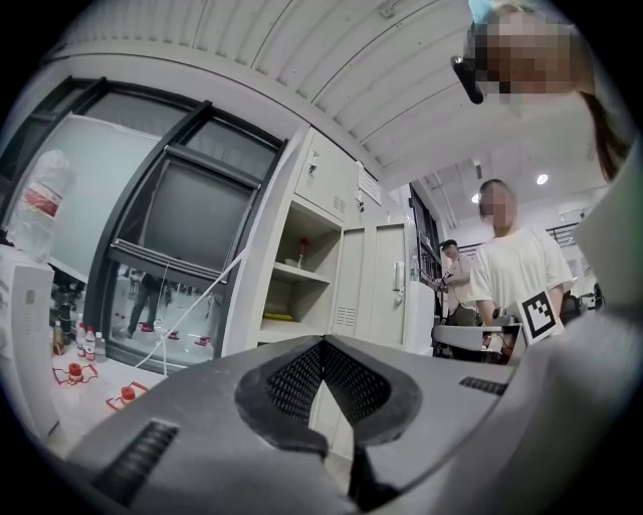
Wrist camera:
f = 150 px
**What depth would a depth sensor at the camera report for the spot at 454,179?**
Close to 355.2 cm.

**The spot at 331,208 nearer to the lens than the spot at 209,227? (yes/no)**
yes

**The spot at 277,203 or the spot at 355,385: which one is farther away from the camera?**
I'd go with the spot at 277,203.

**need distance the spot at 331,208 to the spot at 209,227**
It's about 96.4 cm.

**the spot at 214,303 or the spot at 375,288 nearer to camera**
The spot at 375,288 is nearer the lens.

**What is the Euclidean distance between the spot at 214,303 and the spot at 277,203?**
That's roughly 90.5 cm.

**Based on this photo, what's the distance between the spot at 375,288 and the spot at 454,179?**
~564.5 cm

